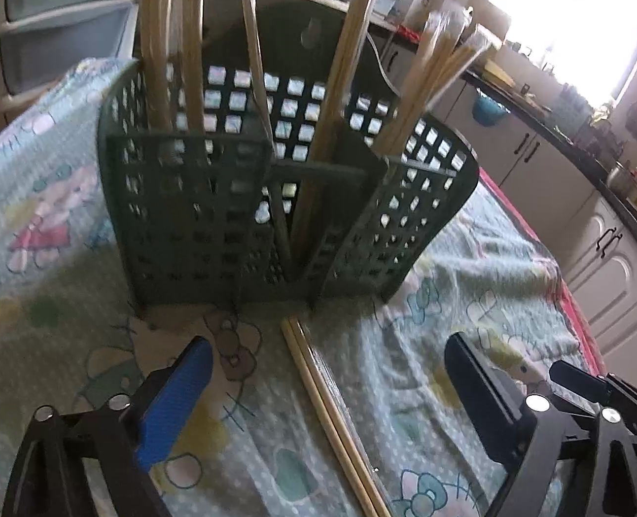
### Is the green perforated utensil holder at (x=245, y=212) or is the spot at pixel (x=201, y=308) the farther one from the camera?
The spot at pixel (x=201, y=308).

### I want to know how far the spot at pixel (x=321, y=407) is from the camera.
0.146 m.

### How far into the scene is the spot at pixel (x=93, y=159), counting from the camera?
0.208 m.

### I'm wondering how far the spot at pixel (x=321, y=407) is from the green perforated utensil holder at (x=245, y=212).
0.104 m.

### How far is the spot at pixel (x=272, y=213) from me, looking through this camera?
0.132 m.

